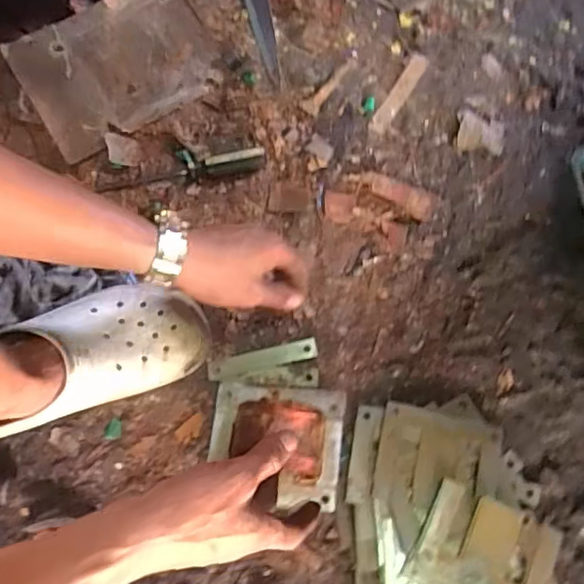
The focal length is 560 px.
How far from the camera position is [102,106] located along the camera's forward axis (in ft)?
2.119

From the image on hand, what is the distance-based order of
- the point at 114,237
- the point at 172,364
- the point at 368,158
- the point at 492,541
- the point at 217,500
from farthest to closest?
the point at 368,158 → the point at 172,364 → the point at 492,541 → the point at 114,237 → the point at 217,500

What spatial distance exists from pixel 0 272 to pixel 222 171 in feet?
0.800

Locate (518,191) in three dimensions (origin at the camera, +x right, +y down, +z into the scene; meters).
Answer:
(0.247, -0.110, 0.600)

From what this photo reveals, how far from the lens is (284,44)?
0.658 metres

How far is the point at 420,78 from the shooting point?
0.639 meters

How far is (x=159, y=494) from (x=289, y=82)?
1.574 ft

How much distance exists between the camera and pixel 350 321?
59.6cm

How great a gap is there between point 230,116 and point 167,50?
11.2 cm

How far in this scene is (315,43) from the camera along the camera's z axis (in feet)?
2.139

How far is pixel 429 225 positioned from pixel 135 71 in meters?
0.380

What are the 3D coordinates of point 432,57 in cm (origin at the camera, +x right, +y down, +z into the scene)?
(16.3, -27.2, 64.5)

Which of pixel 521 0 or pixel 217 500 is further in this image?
pixel 521 0

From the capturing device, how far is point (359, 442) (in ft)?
1.795

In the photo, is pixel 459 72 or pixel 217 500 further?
pixel 459 72

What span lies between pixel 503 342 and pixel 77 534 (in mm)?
426

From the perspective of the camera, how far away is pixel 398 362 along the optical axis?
1.906 feet

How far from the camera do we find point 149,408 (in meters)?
0.590

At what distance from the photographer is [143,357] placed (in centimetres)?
55.5

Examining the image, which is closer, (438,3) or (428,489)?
(428,489)

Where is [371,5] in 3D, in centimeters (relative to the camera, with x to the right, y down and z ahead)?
(9.5, -34.1, 66.2)

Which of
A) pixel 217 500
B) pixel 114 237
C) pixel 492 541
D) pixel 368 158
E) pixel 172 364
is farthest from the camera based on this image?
pixel 368 158

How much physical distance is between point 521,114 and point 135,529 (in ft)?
1.871
